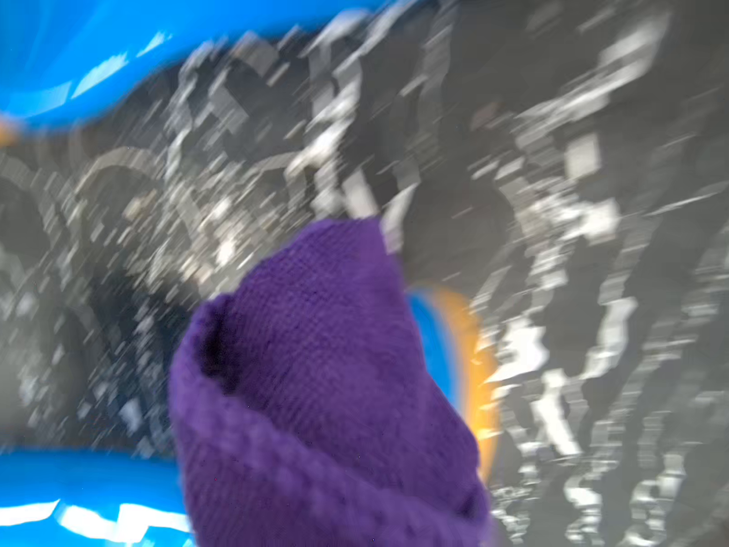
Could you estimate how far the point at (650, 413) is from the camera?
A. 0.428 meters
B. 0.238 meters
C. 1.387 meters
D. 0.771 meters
B
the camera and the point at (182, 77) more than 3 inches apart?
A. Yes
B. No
A
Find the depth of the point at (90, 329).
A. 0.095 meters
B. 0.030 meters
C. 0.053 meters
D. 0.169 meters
D
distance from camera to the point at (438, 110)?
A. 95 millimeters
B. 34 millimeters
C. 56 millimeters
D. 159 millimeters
D
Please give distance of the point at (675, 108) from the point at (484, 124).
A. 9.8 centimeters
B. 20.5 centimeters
A
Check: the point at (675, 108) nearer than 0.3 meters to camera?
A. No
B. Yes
B
